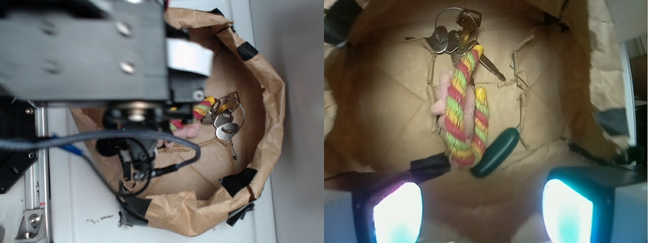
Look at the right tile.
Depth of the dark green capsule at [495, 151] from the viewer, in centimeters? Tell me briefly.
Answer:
The dark green capsule at [495, 151] has a depth from the camera of 19.6cm.
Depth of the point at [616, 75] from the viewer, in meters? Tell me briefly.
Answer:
Seen from the camera, the point at [616, 75] lies at a depth of 0.110m.
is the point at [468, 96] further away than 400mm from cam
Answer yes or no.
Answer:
no
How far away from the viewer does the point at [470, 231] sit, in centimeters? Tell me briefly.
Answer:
The point at [470, 231] appears at a camera distance of 20.3cm.
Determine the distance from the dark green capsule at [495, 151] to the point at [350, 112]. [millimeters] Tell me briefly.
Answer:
The straight-line distance between the dark green capsule at [495, 151] and the point at [350, 112] is 172mm.
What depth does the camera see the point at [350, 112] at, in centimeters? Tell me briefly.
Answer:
The point at [350, 112] has a depth from the camera of 18.0cm.
